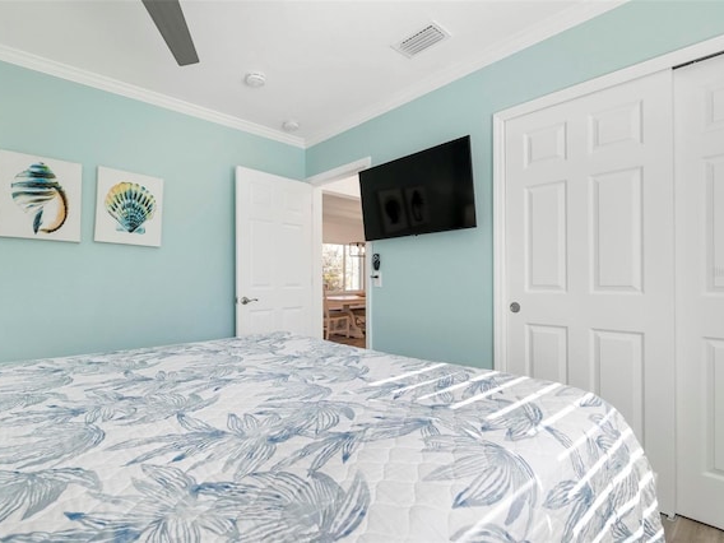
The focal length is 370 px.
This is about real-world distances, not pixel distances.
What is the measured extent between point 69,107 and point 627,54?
3.34 meters

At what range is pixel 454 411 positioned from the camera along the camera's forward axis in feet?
3.41

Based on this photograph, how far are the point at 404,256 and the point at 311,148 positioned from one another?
1.63 metres

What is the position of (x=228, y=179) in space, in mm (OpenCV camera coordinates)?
(-1189, -823, 3234)

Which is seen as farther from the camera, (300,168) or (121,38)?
(300,168)

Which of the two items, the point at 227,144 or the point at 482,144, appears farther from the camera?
the point at 227,144

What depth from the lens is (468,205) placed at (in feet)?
7.74

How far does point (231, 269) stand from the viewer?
10.7ft

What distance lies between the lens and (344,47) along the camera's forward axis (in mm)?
2280

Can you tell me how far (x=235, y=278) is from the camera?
3204 millimetres

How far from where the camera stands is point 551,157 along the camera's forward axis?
2.10 m

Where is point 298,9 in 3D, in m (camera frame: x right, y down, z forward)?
(-0.34, -1.38, 1.93)

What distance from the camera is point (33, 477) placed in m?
0.68

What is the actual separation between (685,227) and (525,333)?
0.90 metres

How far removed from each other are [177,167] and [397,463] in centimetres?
295

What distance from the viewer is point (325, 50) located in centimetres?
230

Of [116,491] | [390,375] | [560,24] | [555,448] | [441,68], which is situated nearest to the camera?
[116,491]

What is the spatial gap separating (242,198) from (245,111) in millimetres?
733

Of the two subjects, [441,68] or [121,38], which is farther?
[441,68]

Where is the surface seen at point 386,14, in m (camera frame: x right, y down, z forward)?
(0.13, -1.39, 2.00)

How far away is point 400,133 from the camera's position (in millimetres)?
2876

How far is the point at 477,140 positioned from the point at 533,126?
0.35m

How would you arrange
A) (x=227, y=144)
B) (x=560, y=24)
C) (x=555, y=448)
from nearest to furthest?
(x=555, y=448), (x=560, y=24), (x=227, y=144)
